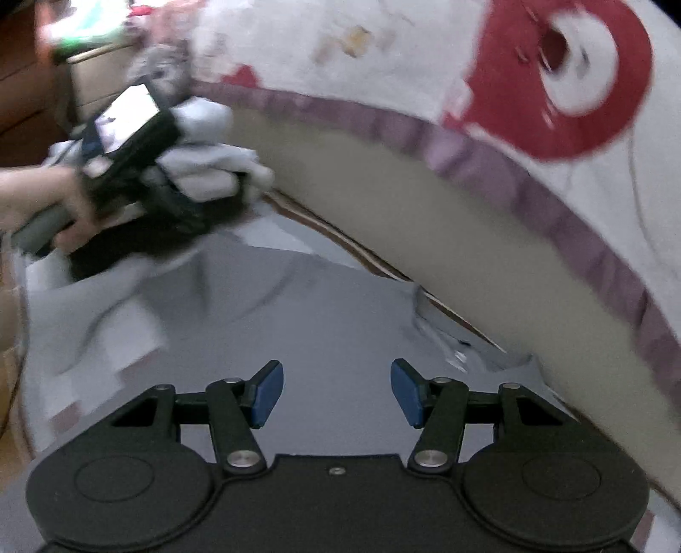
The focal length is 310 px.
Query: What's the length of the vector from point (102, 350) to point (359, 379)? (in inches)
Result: 12.4
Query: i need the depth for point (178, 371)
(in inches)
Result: 12.4
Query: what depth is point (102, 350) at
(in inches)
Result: 12.4
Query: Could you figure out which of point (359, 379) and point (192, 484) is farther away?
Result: point (359, 379)
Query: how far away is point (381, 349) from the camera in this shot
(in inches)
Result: 14.1
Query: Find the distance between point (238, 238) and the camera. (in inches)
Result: 18.3
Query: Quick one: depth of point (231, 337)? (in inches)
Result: 13.8
